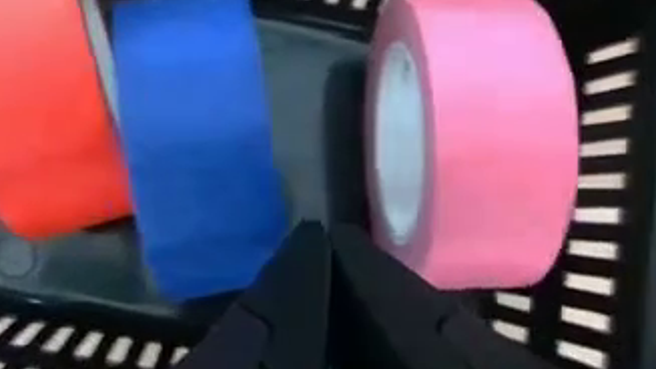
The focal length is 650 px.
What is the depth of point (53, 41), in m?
0.107
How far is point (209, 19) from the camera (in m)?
0.114
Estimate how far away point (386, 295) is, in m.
0.078
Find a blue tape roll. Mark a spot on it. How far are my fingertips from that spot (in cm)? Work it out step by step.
Where the fingertips would meet: pixel (332, 255), depth ≈ 10.9 cm
Blue tape roll: pixel (207, 197), depth ≈ 11.0 cm
Ahead = object depth − fingertip depth = 11.0 − 10.9 = 0.1 cm
Right of the fingertips ≈ -2.1 cm
Down from the fingertips ≈ -1.0 cm
Total distance = √(ahead² + right² + down²) = √(0.1² + (-2.1)² + (-1.0)²) = 2.3 cm
